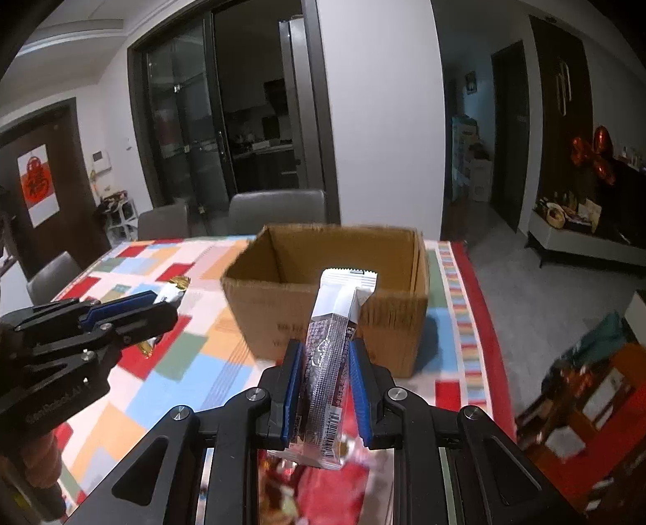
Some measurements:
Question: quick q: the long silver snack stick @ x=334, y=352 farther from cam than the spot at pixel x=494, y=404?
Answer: no

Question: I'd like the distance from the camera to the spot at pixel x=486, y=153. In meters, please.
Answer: 2.80 m

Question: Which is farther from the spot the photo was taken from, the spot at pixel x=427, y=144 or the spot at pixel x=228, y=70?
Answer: the spot at pixel x=228, y=70

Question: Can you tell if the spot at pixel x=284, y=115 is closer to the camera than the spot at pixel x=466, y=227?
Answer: no

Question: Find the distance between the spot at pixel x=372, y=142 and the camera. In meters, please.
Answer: 1.23 m

